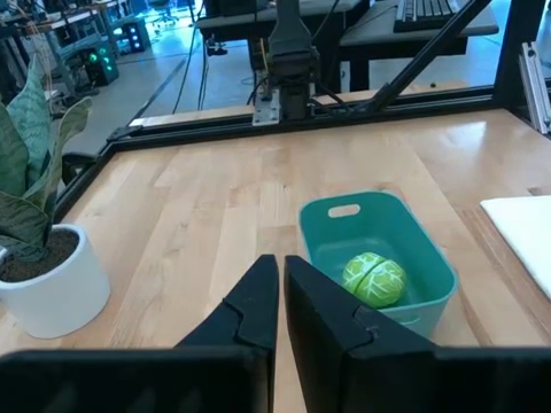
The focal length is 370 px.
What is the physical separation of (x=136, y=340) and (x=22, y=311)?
11.0 centimetres

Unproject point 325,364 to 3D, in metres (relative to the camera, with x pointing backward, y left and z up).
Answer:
(-0.070, -0.009, -0.030)

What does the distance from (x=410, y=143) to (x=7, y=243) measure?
21.86 inches

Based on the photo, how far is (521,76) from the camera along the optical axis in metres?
0.63

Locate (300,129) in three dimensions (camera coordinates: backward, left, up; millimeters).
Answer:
(-696, -44, 143)

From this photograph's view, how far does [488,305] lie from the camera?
33.6 centimetres

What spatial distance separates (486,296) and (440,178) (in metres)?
0.21

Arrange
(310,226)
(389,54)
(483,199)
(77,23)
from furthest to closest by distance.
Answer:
(77,23) > (389,54) > (483,199) > (310,226)

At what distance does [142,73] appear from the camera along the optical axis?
4.69 metres

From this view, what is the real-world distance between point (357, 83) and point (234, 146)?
0.53 m

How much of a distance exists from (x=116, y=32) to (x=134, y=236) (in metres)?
5.71

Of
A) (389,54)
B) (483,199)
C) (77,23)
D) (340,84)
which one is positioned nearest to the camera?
(483,199)

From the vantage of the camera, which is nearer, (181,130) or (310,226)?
(310,226)

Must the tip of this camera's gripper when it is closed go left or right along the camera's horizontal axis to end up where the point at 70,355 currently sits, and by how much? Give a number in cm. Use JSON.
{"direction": "left", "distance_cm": 2.1}

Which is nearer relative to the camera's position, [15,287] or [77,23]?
[15,287]

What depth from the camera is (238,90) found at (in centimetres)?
333.8

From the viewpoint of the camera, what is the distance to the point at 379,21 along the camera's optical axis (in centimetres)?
107.9

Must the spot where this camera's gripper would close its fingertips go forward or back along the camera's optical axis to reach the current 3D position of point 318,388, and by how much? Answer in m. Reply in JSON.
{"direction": "back", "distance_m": 0.035}

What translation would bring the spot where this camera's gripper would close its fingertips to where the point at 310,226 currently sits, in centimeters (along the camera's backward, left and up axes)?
(-29.3, -3.5, -0.1)

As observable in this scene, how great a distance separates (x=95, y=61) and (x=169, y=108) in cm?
183.4

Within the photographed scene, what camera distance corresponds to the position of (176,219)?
1.651 feet

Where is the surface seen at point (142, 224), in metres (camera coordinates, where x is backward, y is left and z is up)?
(-0.501, 0.184, -0.025)

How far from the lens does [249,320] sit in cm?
6.7

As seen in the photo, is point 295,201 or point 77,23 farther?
point 77,23

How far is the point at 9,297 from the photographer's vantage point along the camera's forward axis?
318 millimetres

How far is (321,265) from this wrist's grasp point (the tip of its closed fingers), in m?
0.29

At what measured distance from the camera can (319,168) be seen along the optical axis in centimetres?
57.4
